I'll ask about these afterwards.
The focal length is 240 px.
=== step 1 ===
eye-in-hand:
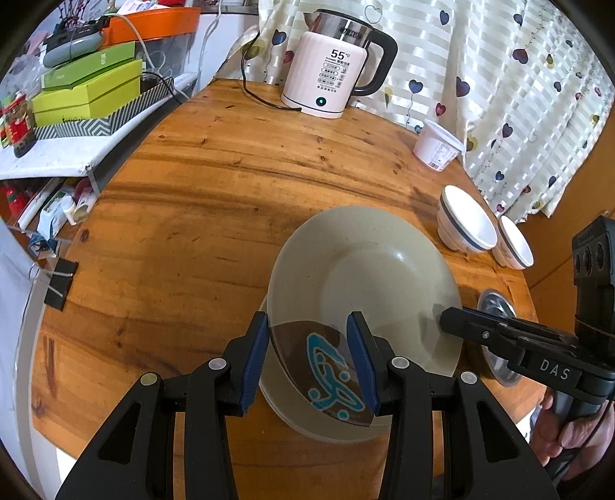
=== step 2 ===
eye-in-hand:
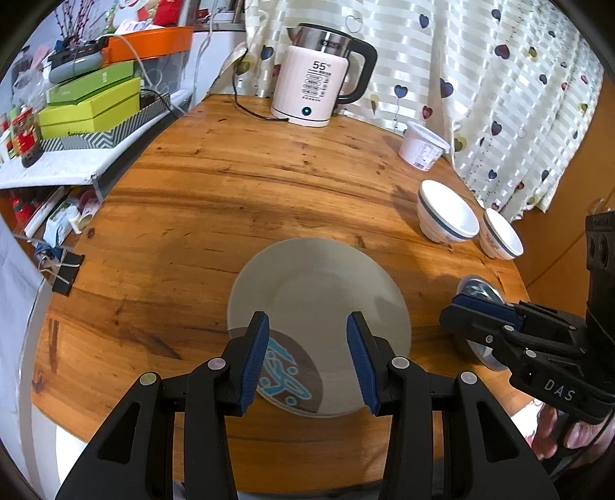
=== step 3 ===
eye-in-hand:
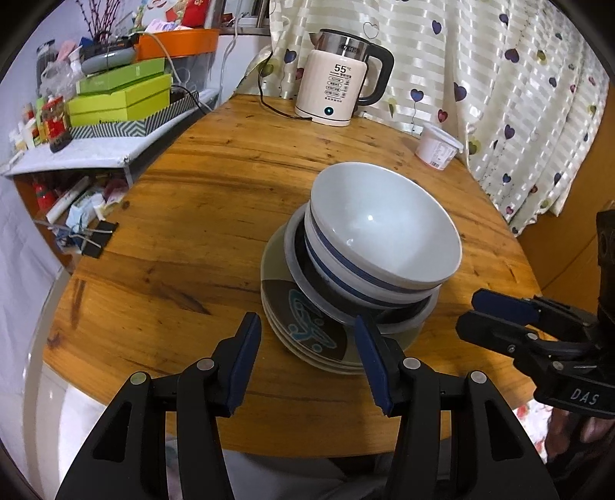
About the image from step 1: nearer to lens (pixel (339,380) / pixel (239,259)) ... Pixel (339,380).
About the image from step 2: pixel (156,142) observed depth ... 12 in.
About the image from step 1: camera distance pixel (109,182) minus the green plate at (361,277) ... 2 in.
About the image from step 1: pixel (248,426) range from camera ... 5 in.
